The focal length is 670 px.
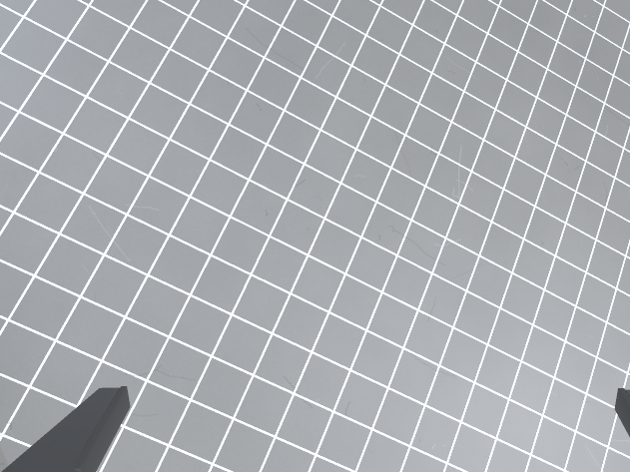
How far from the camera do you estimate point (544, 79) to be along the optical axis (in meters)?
0.290

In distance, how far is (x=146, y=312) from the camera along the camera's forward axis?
228 millimetres

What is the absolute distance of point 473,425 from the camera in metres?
0.248

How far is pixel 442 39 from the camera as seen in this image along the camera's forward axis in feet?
0.921

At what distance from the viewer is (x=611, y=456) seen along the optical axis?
0.851ft

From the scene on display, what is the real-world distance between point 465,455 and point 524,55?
170 millimetres

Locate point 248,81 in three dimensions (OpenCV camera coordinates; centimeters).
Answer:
(-2.5, -5.8, 25.5)

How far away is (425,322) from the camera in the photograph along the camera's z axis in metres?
0.252

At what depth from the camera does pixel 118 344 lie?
224 millimetres

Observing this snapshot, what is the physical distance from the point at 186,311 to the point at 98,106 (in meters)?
0.078

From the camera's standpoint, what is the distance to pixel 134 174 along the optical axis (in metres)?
0.237

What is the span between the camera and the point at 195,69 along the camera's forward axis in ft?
0.823

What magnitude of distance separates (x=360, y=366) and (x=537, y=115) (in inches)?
5.26

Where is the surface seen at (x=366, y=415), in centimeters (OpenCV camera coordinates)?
(1.9, 6.4, 23.9)

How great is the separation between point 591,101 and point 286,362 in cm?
17.8

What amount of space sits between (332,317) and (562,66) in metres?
0.156

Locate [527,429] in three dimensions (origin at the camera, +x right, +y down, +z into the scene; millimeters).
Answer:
(81, 74, 253)
